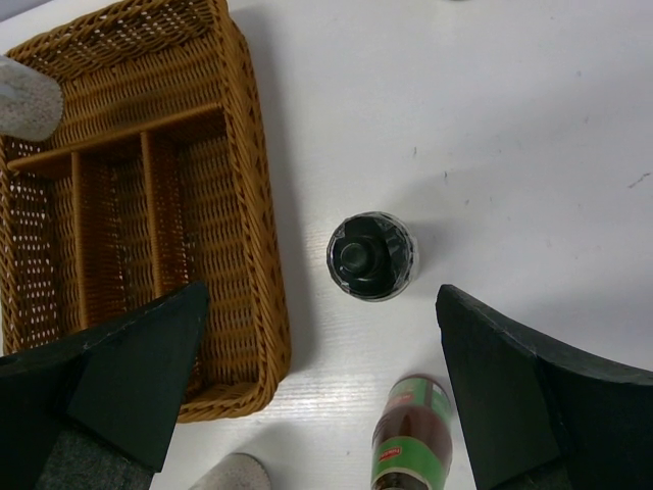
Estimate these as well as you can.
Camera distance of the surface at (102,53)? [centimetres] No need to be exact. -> approx. 43 centimetres
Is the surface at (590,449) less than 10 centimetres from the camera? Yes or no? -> yes
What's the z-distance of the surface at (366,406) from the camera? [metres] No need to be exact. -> approx. 0.36 metres
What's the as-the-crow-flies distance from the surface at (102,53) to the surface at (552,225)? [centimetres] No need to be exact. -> approx. 48 centimetres
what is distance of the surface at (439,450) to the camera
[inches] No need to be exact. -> approx. 9 inches
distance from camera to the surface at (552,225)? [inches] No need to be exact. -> approx. 13 inches
